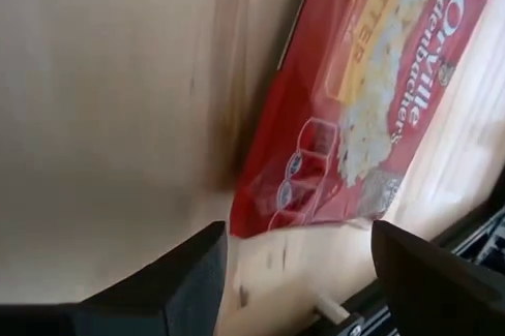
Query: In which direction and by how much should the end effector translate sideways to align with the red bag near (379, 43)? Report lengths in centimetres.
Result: Right by 2.4 cm.
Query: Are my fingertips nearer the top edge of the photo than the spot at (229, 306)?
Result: Yes.
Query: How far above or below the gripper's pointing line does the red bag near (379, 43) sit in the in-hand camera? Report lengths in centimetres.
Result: Up by 5.8 cm.
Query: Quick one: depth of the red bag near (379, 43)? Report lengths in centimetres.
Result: ~10.7 cm.
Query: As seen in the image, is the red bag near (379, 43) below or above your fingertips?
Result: Above.
